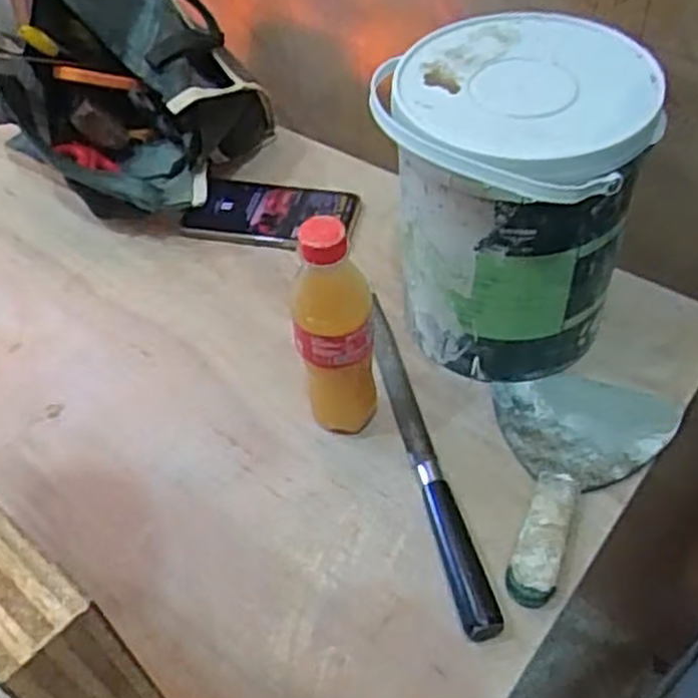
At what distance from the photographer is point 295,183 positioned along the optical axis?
78.0cm

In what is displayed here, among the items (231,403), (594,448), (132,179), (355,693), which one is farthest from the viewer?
(132,179)

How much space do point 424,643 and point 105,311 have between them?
399mm

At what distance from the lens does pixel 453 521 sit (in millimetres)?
543

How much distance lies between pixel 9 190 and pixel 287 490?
468 mm

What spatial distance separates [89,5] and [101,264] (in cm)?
23.2

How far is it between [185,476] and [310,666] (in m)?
0.172

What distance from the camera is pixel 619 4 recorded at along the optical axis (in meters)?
0.583

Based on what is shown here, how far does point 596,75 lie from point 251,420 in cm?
34.8

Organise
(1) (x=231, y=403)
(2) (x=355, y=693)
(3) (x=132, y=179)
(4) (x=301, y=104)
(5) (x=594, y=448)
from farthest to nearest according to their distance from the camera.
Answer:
(4) (x=301, y=104)
(3) (x=132, y=179)
(1) (x=231, y=403)
(5) (x=594, y=448)
(2) (x=355, y=693)

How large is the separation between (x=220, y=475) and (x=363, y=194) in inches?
12.58

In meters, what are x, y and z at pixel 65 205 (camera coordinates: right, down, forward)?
(-0.285, -0.145, 0.790)

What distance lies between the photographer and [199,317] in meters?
0.682

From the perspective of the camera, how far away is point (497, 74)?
525 millimetres

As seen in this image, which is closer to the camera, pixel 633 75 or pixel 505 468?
pixel 633 75

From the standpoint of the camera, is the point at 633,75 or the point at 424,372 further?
the point at 424,372

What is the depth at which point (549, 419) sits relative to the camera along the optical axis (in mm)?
587

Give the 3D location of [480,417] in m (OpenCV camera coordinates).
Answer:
(0.101, 0.053, 0.599)

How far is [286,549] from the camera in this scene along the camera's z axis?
541mm

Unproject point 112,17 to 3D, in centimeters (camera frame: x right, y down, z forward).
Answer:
(-21.8, -30.6, 72.5)

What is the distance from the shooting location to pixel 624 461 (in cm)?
55.2

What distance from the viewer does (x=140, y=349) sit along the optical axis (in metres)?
0.665
